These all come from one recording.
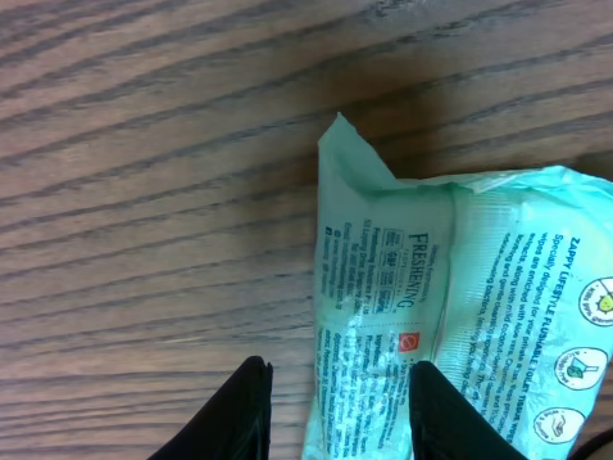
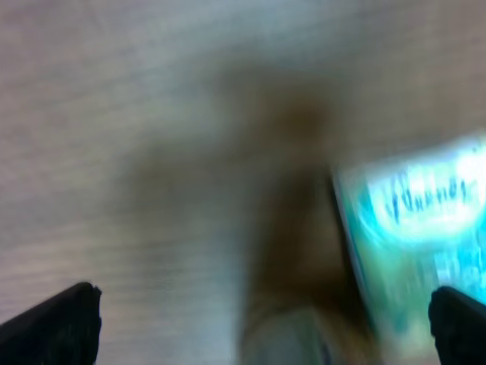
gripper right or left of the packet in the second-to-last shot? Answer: Left.
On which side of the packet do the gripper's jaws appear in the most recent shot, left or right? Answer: Left.
